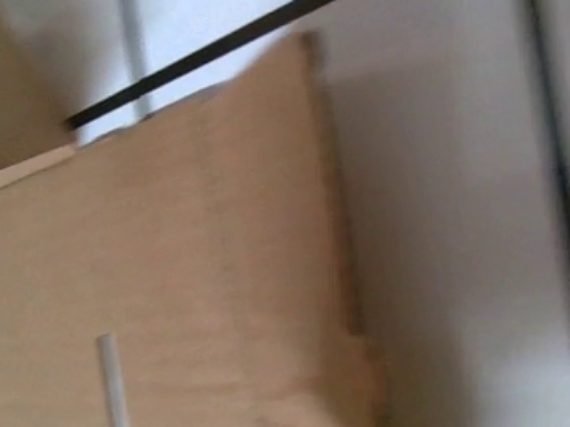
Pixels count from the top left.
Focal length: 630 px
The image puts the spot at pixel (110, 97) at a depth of seventeen centimetres.
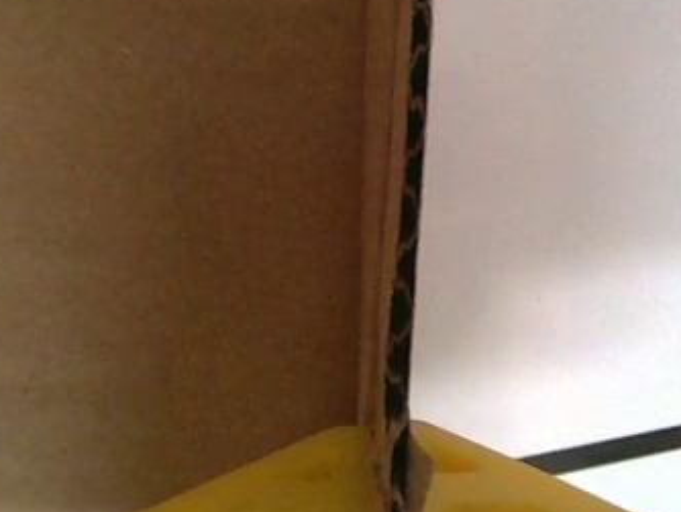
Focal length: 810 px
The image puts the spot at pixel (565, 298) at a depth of thirteen centimetres.
